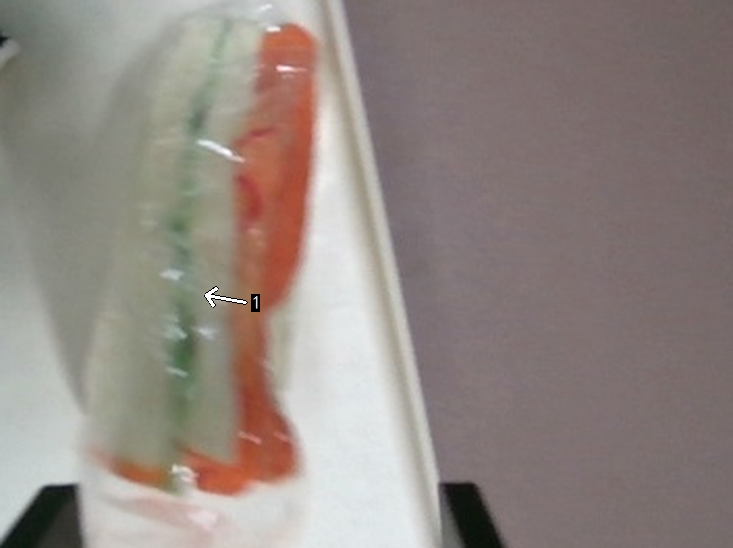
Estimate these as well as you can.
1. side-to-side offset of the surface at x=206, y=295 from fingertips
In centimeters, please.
1.8 left
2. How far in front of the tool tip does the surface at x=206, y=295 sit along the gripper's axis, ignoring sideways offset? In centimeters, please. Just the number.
5.0
